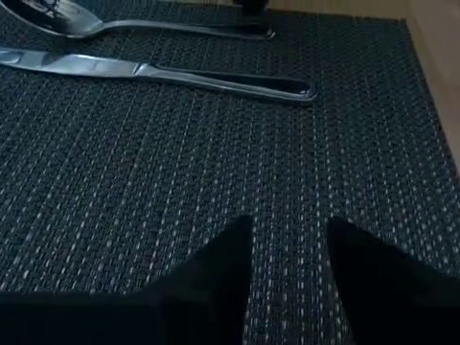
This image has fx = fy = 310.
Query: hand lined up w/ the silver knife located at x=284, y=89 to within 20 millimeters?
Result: No
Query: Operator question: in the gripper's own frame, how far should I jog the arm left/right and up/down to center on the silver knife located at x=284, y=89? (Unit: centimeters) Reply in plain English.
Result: Aligning the claw with the silver knife located at x=284, y=89 in the gripper's own frame takes 0.4 centimeters right and 4.0 centimeters up.
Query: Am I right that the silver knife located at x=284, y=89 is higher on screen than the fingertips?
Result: Yes.
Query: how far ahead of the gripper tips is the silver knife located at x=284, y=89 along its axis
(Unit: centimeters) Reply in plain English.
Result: Only counting the approach direction, the silver knife located at x=284, y=89 is forward of the fingertip plane by 10.2 centimeters.
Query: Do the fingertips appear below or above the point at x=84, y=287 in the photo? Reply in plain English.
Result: In the photo, the fingertips are above the point at x=84, y=287.
